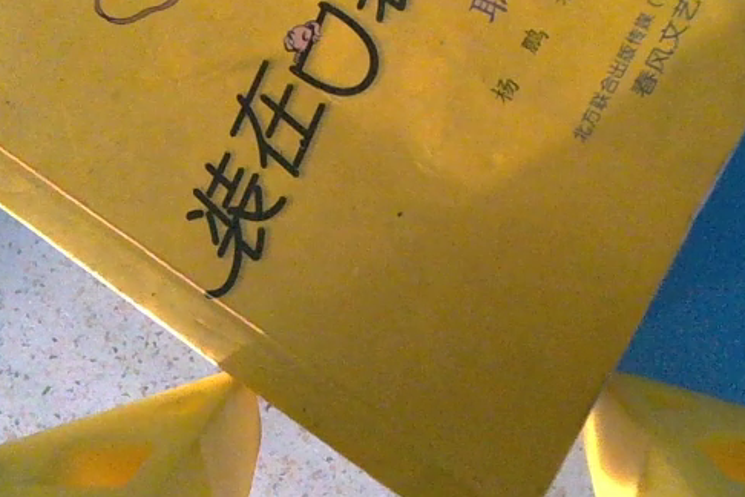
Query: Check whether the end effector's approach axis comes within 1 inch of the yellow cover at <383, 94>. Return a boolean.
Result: false
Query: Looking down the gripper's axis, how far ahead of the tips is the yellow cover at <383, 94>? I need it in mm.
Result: 16 millimeters
